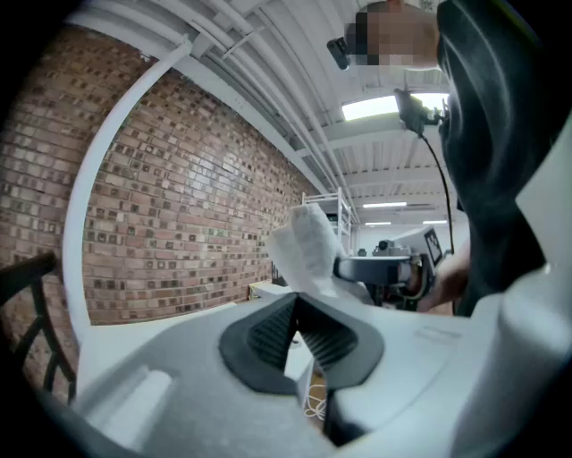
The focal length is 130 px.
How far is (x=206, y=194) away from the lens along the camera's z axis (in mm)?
891

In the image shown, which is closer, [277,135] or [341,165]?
[277,135]

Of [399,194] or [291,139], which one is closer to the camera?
[291,139]

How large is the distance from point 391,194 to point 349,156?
2.245 m

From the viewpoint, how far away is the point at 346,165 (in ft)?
8.913

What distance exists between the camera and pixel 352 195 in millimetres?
4087

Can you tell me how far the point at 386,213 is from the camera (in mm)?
4107

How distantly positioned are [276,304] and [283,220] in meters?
1.651

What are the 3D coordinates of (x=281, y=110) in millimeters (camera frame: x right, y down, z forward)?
(-84, -1285, 1215)

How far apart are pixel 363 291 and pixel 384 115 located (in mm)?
2213

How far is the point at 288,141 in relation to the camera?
2087 mm

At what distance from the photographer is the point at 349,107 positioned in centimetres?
93.2

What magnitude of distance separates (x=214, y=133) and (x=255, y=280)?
1388mm

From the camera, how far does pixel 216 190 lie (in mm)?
965

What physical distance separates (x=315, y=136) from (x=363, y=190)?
2583 mm

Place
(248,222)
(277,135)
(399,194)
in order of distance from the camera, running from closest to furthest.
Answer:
(248,222) < (277,135) < (399,194)

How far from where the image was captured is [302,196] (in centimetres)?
216.2

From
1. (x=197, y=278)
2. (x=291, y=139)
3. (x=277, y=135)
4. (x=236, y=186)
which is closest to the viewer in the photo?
(x=197, y=278)

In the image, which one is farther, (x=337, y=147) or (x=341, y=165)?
(x=341, y=165)

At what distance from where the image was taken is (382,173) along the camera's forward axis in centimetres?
256.0

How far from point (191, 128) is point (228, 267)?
3.706 feet

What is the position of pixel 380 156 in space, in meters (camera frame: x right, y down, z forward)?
(1.814, -1.400, 2.189)

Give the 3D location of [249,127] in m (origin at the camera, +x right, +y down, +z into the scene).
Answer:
(-0.410, -1.048, 1.204)
